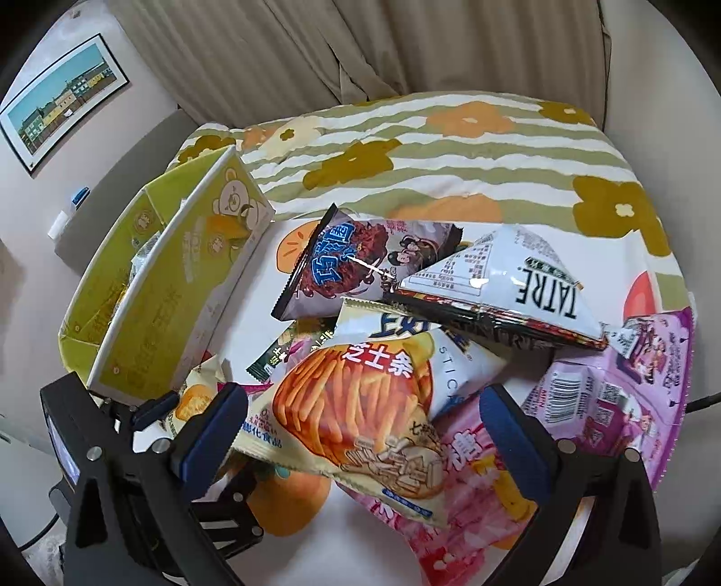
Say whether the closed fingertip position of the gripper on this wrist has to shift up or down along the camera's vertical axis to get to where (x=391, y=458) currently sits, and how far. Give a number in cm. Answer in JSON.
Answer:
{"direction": "down", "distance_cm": 2.5}

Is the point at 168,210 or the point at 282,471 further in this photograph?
the point at 168,210

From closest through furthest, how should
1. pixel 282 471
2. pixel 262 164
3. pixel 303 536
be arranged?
pixel 303 536 < pixel 282 471 < pixel 262 164

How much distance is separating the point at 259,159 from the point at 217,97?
0.721 meters

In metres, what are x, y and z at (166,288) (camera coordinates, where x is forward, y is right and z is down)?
(0.215, -0.183, -0.019)

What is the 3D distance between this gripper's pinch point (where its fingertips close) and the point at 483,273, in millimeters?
85

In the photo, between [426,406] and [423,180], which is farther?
[423,180]

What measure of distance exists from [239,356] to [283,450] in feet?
0.549

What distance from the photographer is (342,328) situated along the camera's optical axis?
0.183 meters

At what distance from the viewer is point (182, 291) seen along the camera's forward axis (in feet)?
0.770

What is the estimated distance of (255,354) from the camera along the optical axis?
10.06 inches

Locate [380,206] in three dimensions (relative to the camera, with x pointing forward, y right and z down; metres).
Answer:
(0.570, 0.044, -0.220)

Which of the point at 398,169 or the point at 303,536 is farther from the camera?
the point at 398,169

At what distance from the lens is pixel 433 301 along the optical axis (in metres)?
0.148

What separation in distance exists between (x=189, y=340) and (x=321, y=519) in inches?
8.50

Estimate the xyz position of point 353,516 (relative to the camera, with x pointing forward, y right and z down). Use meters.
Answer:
(0.161, -0.004, 0.153)

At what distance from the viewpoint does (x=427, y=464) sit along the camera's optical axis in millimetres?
101

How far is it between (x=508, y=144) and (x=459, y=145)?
144 millimetres

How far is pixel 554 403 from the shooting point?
0.118 m

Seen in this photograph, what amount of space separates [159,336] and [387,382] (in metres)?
0.226

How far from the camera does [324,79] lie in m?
0.950

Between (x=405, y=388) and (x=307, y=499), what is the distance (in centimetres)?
14.6

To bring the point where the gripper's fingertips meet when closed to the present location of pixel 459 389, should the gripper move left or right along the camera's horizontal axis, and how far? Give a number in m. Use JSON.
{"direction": "right", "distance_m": 0.048}

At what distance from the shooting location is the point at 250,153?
0.991m

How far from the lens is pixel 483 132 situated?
63.4cm

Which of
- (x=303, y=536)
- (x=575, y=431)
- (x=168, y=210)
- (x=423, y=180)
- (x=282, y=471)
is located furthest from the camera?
(x=423, y=180)

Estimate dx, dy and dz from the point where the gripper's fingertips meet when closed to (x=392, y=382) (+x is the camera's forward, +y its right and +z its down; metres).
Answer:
(-0.014, 0.013, -0.004)
